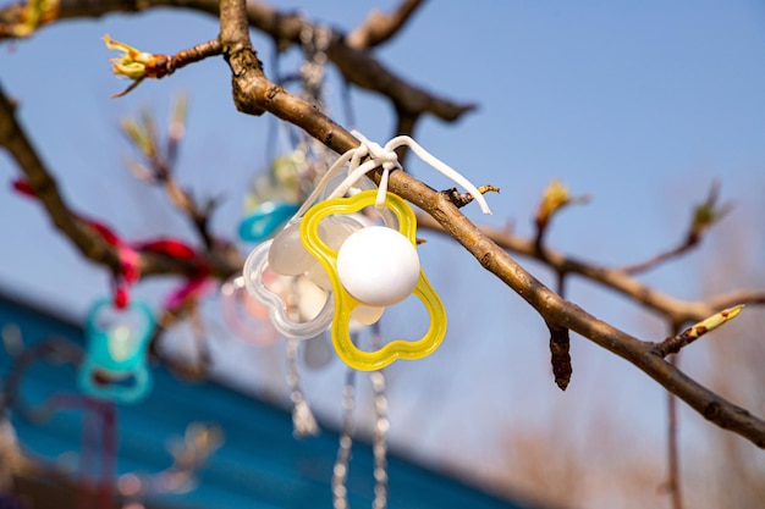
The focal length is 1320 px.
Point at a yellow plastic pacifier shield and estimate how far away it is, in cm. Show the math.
Position in the image: (352, 303)
Edges: (336, 198), (400, 358)
Size in the image = sqrt((400 - 336)^2 + (358 - 198)^2) = 172 px
Physical size ≈ 4.3 cm
Distance = focal length * physical size / size in the image = 1320 * 4.3 / 172 = 33.0 cm
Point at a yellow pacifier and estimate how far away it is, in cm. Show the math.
Position in the image: (374, 278)
Edges: (346, 198), (401, 358)
Size in the image = sqrt((401 - 346)^2 + (358 - 198)^2) = 169 px
Physical size ≈ 4.0 cm
Distance = focal length * physical size / size in the image = 1320 * 4.0 / 169 = 31.2 cm
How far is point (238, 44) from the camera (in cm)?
33.6
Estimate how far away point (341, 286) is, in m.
0.324
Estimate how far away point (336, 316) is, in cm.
32.5
